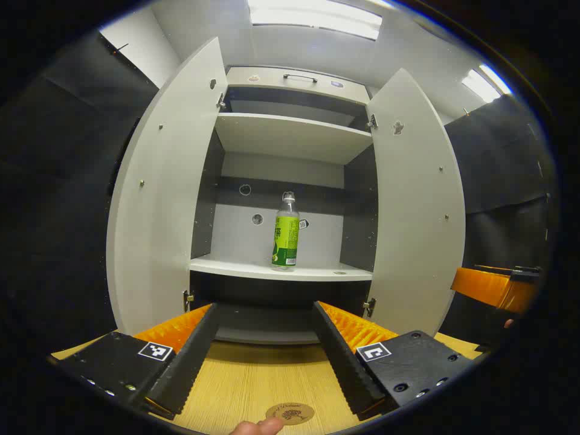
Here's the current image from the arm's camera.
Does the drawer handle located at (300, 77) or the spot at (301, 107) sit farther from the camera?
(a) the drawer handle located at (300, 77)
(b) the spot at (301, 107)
b
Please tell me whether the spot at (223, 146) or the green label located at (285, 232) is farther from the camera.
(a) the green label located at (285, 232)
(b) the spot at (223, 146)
b
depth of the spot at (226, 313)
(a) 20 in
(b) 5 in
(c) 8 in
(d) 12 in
a
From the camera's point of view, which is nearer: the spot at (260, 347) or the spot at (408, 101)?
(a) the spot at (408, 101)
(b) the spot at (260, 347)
a
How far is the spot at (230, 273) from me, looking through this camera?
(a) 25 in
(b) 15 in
b
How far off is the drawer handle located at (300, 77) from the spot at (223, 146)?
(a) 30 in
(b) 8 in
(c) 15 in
c
